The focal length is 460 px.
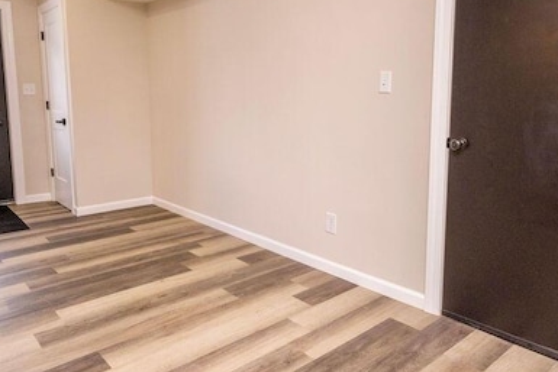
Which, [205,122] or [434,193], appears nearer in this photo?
[434,193]

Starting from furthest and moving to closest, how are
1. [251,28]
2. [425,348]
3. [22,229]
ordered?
[22,229] > [251,28] > [425,348]

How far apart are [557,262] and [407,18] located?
1312 millimetres

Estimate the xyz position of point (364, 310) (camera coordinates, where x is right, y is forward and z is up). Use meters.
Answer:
(0.44, 2.43, -0.64)

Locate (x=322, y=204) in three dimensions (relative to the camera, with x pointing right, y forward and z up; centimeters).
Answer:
(28, 291, -11)

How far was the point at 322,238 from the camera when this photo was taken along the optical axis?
9.69 ft

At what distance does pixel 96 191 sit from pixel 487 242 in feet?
11.4

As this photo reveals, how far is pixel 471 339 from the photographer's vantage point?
2155 millimetres

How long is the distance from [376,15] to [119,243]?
96.0 inches

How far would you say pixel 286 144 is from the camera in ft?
10.1

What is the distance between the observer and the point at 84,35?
4012 mm

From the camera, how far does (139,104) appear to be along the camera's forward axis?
449cm

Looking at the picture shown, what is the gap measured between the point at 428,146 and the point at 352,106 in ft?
1.70

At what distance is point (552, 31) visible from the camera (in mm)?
1782

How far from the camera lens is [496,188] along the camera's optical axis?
2068 mm

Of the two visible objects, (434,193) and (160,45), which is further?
(160,45)

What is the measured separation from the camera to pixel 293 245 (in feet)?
10.4

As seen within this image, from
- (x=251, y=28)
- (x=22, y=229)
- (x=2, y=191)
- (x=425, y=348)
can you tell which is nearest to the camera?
(x=425, y=348)

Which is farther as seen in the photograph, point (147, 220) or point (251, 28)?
point (147, 220)

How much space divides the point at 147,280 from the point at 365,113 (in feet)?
5.37

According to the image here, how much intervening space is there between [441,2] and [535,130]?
0.73 meters

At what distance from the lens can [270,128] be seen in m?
3.19

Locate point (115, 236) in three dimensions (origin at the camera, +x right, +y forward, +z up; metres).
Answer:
(-1.29, 3.64, -0.39)
